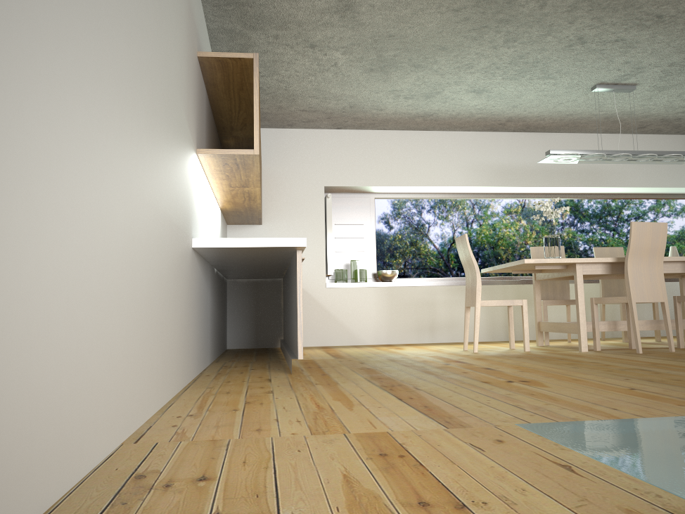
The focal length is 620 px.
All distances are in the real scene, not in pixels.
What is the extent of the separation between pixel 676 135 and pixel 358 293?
444 cm

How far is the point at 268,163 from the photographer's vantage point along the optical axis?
6.97 meters

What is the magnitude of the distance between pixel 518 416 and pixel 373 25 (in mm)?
3311

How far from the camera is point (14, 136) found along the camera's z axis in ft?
3.40

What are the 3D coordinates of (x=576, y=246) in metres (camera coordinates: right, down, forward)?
(2.93, -0.13, 7.79)

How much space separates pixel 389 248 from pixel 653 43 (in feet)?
11.8

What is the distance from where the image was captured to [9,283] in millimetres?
1021

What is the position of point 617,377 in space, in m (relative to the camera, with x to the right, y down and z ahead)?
(1.40, 0.61, 3.18)

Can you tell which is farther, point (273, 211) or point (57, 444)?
point (273, 211)

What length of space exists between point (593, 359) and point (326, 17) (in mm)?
3039

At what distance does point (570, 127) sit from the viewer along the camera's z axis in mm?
7223

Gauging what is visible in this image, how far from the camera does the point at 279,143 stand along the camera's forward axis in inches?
276

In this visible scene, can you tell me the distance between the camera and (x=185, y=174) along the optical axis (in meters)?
3.27

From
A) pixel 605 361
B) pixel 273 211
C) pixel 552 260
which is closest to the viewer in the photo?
pixel 605 361

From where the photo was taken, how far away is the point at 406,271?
24.6ft

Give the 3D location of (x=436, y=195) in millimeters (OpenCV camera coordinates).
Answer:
(1148, -749, 7592)

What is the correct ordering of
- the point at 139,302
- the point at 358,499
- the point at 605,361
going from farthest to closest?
the point at 605,361
the point at 139,302
the point at 358,499

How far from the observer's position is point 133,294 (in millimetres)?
1987

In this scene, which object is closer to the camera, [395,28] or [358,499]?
[358,499]

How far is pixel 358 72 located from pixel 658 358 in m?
3.28

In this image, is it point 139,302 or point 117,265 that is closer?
point 117,265

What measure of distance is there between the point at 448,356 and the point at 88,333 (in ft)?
12.5

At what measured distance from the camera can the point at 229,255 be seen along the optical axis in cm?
407
